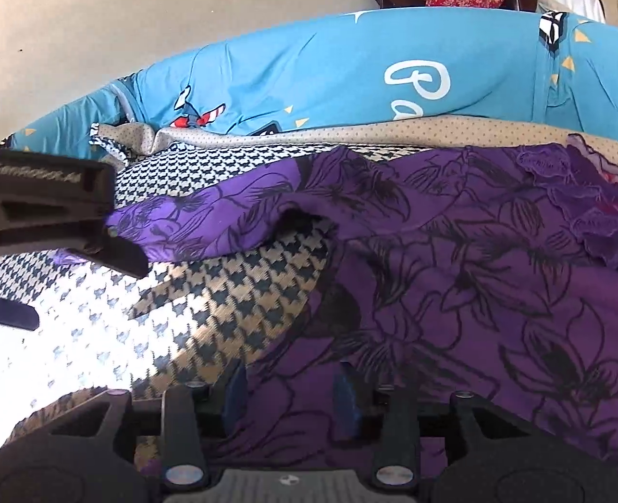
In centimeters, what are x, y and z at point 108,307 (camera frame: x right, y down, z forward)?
(-17.0, 4.5, 26.8)

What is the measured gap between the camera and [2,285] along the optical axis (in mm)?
332

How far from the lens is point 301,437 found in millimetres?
151

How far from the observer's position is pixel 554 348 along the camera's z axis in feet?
0.52

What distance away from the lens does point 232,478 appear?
0.05 metres

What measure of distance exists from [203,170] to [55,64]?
0.52 metres

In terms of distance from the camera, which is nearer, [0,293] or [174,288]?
[174,288]

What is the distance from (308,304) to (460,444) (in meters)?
0.16

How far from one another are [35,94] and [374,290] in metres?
0.79

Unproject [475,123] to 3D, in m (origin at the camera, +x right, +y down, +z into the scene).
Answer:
(0.191, -0.149, 0.362)

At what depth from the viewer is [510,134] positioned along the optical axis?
339 mm

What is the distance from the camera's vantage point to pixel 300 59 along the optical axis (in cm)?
45.5

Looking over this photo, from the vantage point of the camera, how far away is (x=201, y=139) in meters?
0.55

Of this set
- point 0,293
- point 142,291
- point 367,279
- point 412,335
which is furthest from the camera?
point 0,293

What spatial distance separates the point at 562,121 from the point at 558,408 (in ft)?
1.12

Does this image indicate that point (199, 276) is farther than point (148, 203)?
No

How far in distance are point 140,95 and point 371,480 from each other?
755mm

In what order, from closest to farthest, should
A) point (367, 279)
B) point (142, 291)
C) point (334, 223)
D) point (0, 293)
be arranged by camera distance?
point (367, 279) < point (334, 223) < point (142, 291) < point (0, 293)

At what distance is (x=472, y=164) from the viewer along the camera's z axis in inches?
11.70

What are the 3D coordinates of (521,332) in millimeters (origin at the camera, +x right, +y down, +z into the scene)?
(120, 43, 172)

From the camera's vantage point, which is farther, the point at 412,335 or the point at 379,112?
the point at 379,112

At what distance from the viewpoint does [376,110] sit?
414 millimetres

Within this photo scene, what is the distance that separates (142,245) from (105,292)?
60 mm
